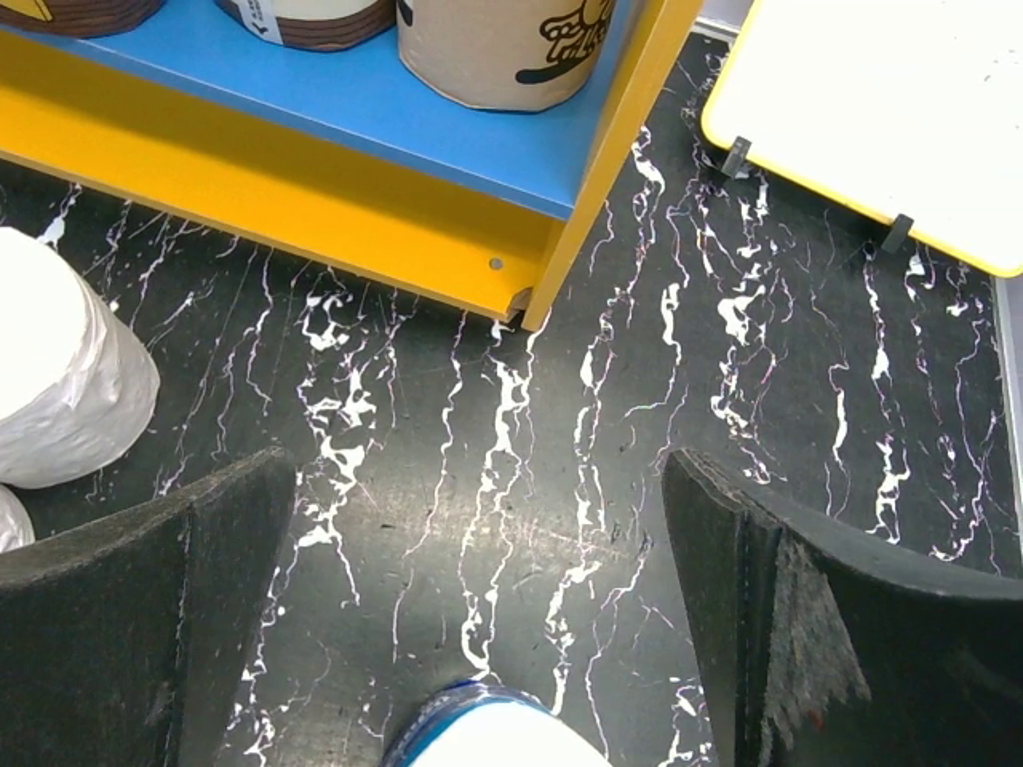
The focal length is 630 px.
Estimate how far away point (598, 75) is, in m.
0.345
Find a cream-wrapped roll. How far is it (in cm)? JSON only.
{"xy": [80, 382], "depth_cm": 29.9}
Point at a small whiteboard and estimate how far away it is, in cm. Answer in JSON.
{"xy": [883, 104], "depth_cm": 48.8}
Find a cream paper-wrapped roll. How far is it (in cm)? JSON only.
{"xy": [491, 55], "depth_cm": 28.6}
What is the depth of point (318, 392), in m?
0.406
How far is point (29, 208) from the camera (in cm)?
41.1
